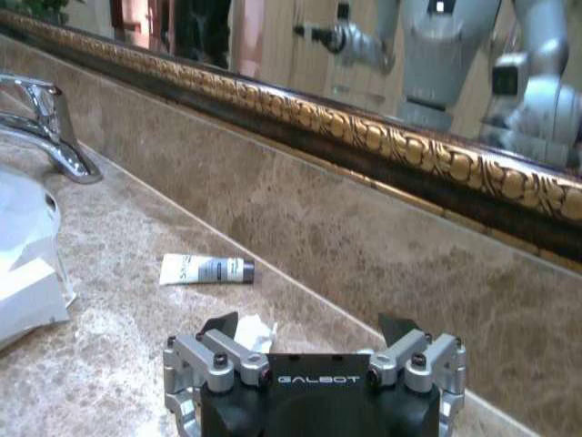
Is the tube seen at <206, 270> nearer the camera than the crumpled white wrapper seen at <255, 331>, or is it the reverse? crumpled white wrapper
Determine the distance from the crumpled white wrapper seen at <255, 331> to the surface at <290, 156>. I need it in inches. 6.2
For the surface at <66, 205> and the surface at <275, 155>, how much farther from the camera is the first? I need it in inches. 4.0
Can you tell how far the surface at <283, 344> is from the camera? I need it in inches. 12.4
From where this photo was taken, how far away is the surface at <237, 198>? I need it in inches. 16.6
